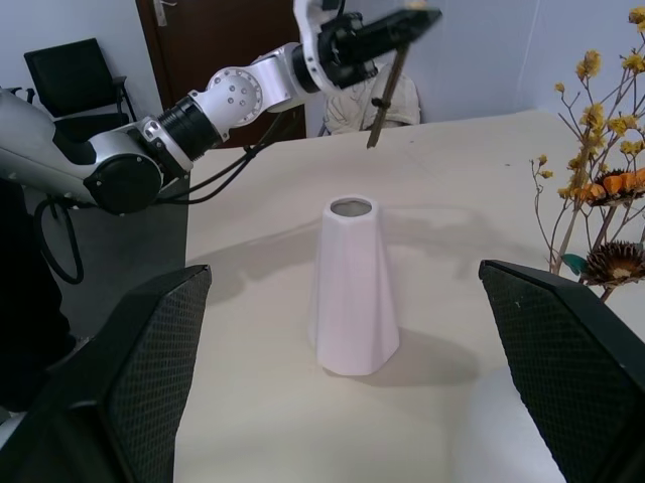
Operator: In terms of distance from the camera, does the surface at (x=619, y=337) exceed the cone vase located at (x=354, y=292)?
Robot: No
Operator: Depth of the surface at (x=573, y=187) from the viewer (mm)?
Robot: Looks like 224mm.
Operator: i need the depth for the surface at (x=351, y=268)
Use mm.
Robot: 296mm or so.
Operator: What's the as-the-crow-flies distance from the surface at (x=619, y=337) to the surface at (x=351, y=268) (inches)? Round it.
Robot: The distance is about 9in.
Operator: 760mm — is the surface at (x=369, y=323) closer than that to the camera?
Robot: Yes
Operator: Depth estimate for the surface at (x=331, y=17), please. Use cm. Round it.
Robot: The depth is 34cm.
